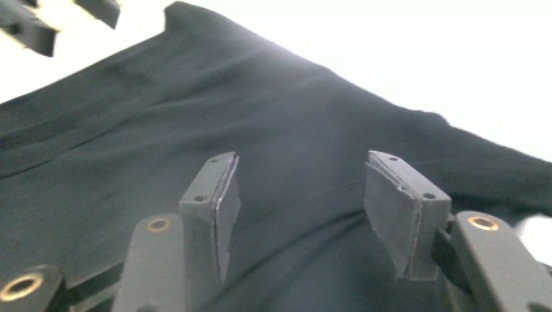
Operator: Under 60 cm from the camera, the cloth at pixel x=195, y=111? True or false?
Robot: true
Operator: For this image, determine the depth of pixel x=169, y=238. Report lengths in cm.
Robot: 6.1 cm
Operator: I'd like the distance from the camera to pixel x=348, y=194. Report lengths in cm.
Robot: 17.6 cm
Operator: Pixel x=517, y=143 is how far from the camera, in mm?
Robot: 184 mm
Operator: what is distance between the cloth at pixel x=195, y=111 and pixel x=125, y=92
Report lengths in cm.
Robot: 8.9 cm
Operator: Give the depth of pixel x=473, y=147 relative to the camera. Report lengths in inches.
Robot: 7.2 in
